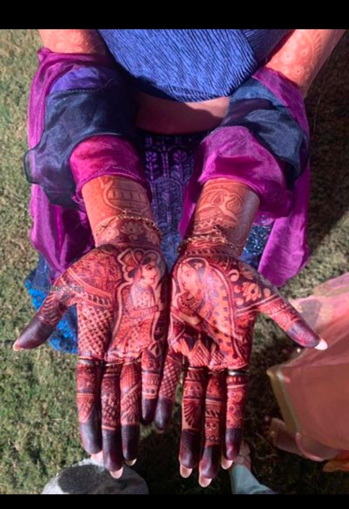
Depth estimate for the gold chain bracelet @ [134, 218], please. 0.747 m.
